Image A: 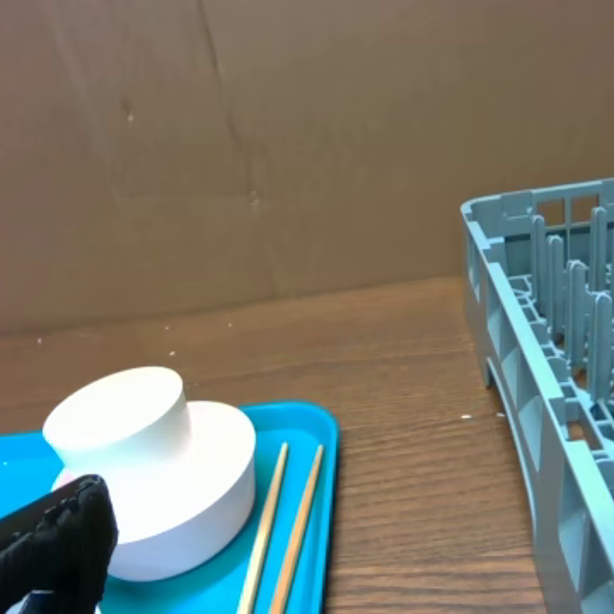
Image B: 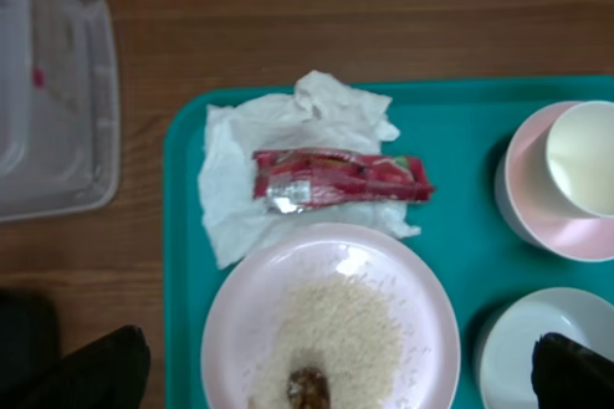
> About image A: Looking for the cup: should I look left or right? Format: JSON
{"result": "left"}
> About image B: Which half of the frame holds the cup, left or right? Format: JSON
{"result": "right"}
